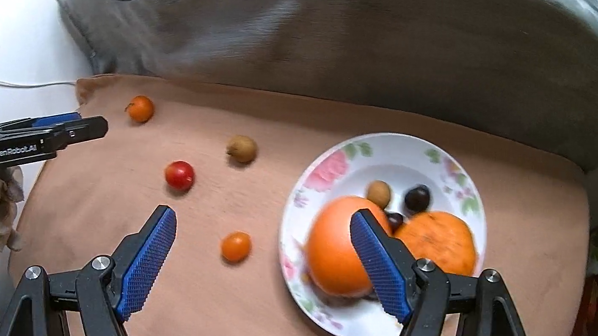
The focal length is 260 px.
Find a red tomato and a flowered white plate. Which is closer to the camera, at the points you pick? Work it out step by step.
Red tomato: pixel (180, 176), depth ≈ 25.4 cm
Flowered white plate: pixel (399, 159), depth ≈ 21.1 cm
Comparison: 21.1 < 25.4
Closer: flowered white plate
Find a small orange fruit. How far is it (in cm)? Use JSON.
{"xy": [140, 107], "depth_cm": 31.9}
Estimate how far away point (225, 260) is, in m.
0.222
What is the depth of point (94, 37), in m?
0.334
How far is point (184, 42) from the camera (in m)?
0.256
